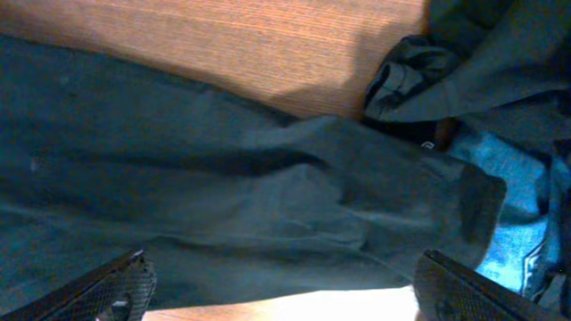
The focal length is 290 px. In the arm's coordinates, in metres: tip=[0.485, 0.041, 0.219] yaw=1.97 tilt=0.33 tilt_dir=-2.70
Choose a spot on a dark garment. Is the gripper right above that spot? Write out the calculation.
Dark garment: pixel (274, 205)
Where the gripper would land: (287, 174)
Gap right in the image ≈ -0.014 m
Gap up in the image ≈ -0.038 m
Image right, in the arm's axes = (cos(yaw), sin(yaw)) = (cos(1.97), sin(1.97)) = (-0.389, 0.921)
Image up, in the arm's axes = (-sin(yaw), cos(yaw)) = (-0.921, -0.389)
Move = gap right × image right + gap up × image up = -0.014 × (-0.389, 0.921) + (-0.038) × (-0.921, -0.389) = (0.040, 0.002) m
Target = tip + move = (0.485, 0.041) + (0.040, 0.002) = (0.525, 0.043) m
Distance to move = √(0.040² + 0.002²) = 0.040 m
Lined up (within 0.02 m)? 0.040 ≥ 0.02, so no
